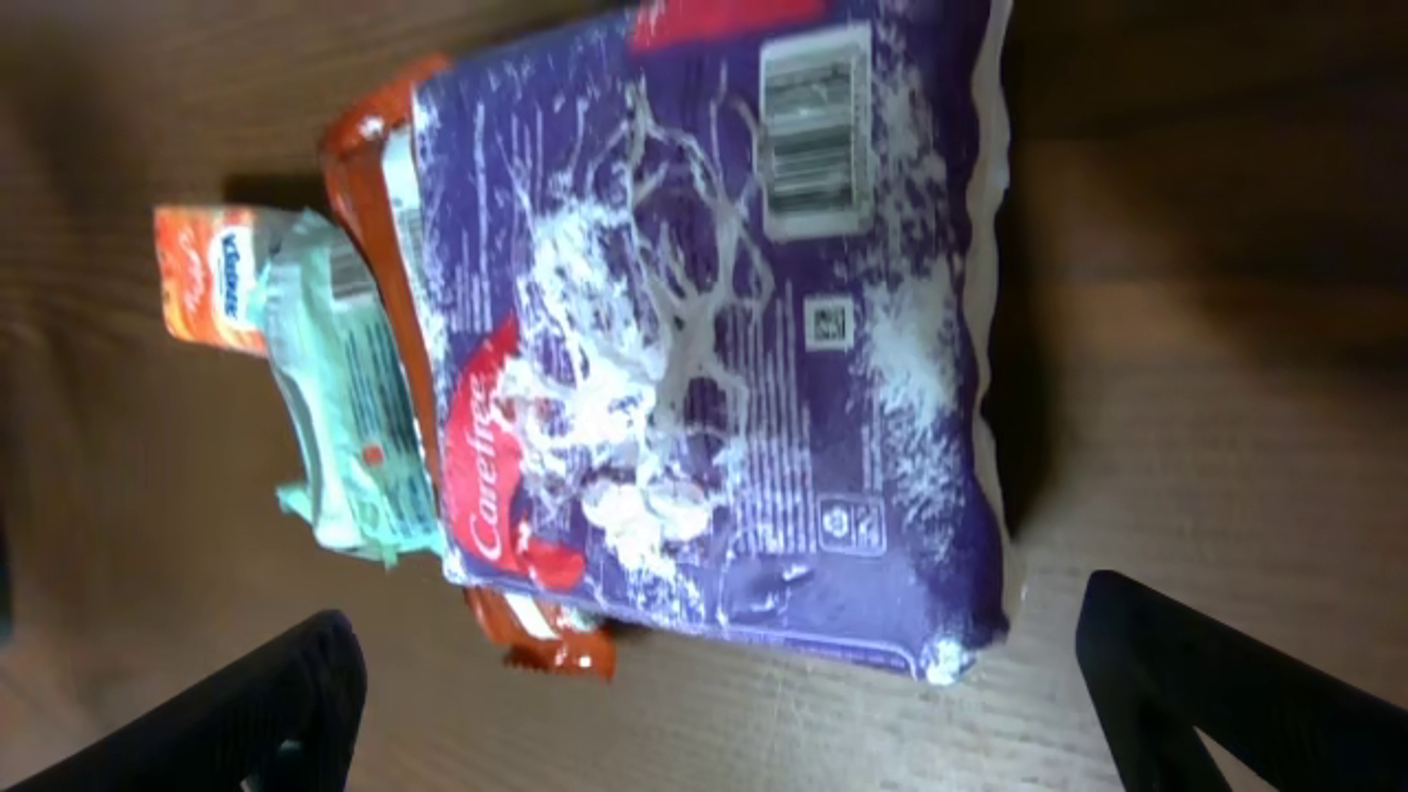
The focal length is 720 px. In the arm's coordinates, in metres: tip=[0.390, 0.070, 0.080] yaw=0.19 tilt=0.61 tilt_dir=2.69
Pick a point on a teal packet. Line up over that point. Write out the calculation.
Teal packet: at (364, 498)
Going straight down, the gripper lands at: (787, 584)
Offset right in the image ≈ -0.143 m
Offset up in the image ≈ -0.006 m (measured in the arm's xy plane; from this camera angle, the point appears above the landing spot)
Image right, in the arm's axes = (cos(yaw), sin(yaw)) = (cos(0.19), sin(0.19)) = (0.982, 0.189)
Image up, in the arm's axes = (-sin(yaw), cos(yaw)) = (-0.189, 0.982)
Move = offset right × image right + offset up × image up = -0.143 × (0.982, 0.189) + (-0.006) × (-0.189, 0.982) = (-0.139, -0.033) m
Goal = tip + move = (0.390, 0.070) + (-0.139, -0.033) = (0.251, 0.037) m
Length of the move = √((-0.139)² + (-0.033)²) = 0.143 m
Lined up already (within 0.02 m)? 0.143 ≥ 0.02, so no
